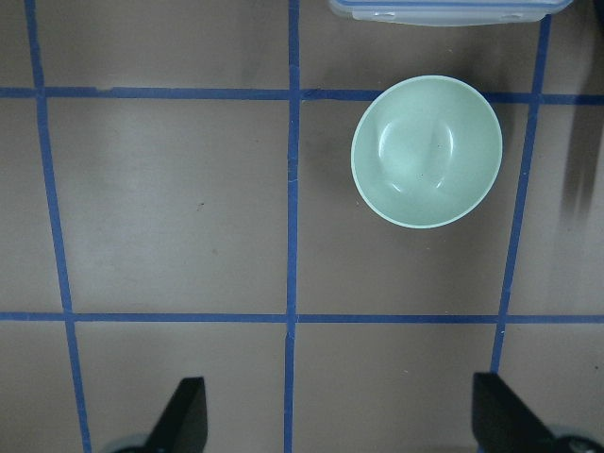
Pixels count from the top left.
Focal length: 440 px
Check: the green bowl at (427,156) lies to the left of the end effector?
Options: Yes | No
No
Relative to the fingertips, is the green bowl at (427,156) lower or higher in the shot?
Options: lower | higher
higher
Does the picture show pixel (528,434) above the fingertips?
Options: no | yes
no
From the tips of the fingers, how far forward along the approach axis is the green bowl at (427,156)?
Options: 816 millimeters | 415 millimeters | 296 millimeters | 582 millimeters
296 millimeters
